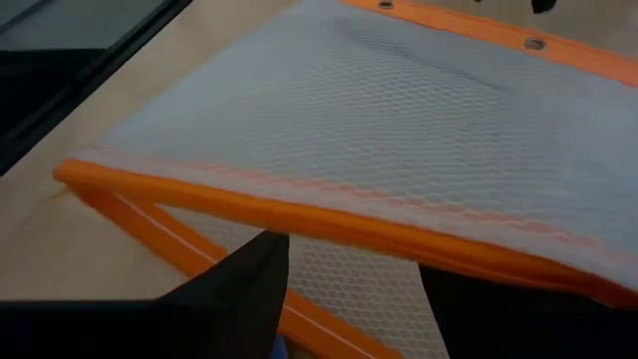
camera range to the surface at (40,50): 22.3cm
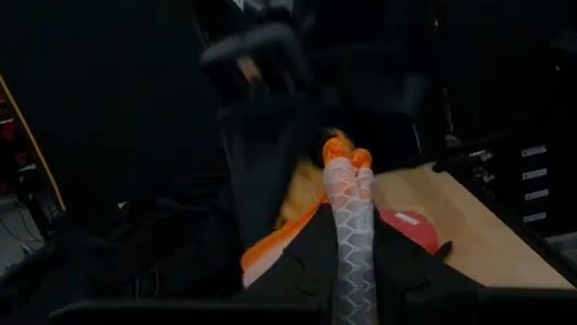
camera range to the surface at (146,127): 142.6cm
